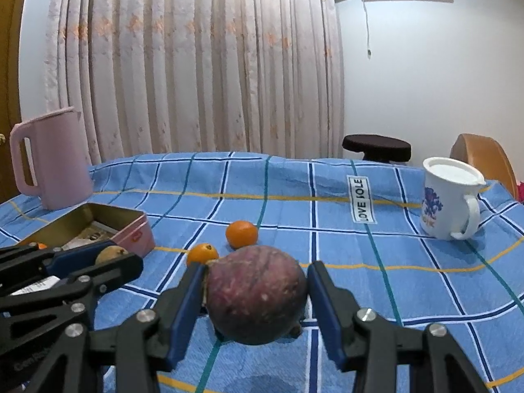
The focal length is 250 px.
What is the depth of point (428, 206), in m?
0.291
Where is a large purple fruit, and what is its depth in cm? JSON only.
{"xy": [256, 299], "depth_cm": 9.5}
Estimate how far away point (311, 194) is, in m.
0.398
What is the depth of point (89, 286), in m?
0.103
